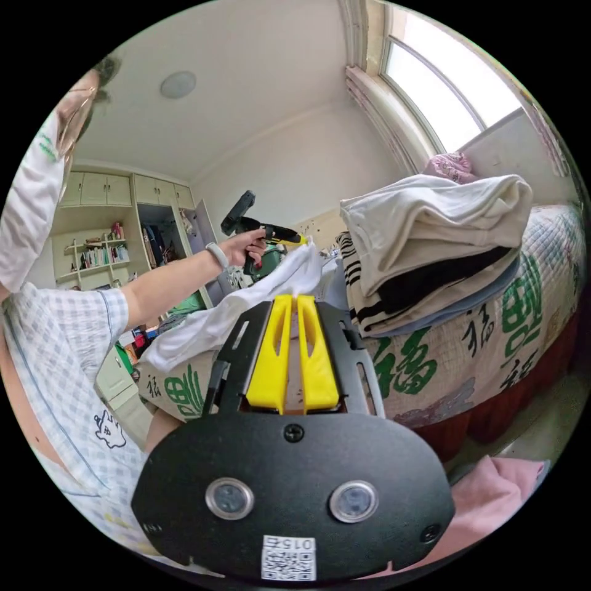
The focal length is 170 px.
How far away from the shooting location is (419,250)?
0.202 m

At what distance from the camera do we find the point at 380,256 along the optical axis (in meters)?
0.229

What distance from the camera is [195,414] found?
1.271 feet
